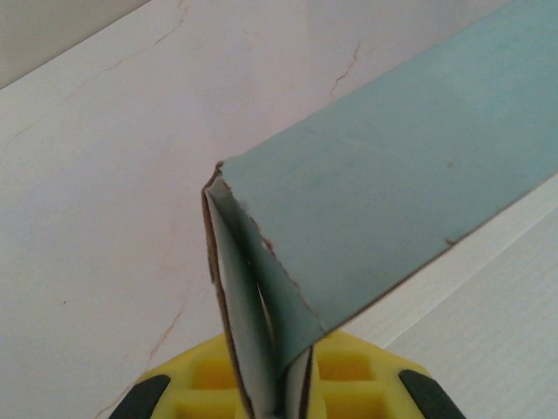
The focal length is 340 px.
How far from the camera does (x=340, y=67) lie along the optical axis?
0.254 m

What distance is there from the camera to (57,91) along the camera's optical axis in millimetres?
287

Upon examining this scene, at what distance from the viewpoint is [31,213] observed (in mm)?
222

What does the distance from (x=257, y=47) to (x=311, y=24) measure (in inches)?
1.99

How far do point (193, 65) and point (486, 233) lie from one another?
24.4cm

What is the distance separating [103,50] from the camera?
1.015 ft

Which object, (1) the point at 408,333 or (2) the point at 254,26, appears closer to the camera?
(1) the point at 408,333

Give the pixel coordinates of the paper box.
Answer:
(384, 175)

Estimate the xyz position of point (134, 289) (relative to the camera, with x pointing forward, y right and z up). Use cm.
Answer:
(18.5, -7.8, -4.3)

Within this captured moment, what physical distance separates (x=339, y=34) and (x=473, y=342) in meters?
0.238

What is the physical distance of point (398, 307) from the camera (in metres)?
0.162

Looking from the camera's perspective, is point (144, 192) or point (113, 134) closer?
point (144, 192)

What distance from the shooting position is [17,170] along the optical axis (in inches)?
9.65

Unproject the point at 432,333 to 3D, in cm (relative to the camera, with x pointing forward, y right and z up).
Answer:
(15.4, 6.9, -5.6)

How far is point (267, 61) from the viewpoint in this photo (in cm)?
26.9

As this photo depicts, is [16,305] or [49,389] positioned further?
[16,305]

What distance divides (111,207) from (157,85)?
0.112 m

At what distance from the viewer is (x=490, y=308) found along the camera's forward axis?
0.511ft
